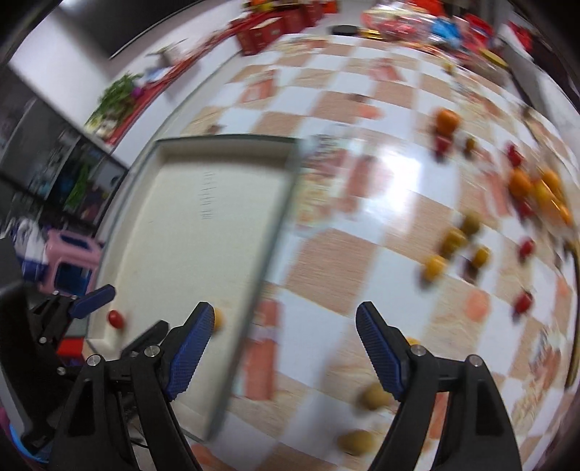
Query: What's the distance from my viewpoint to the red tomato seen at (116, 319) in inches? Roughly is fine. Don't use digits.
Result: eight inches
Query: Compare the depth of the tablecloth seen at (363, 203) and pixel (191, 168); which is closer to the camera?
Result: the tablecloth seen at (363, 203)
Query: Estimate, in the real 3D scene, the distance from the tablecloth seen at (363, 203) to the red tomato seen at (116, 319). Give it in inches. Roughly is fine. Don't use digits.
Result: twelve inches
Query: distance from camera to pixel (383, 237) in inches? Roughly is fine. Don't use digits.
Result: seven inches
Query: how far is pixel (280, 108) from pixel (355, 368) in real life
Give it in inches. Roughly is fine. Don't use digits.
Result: twelve inches
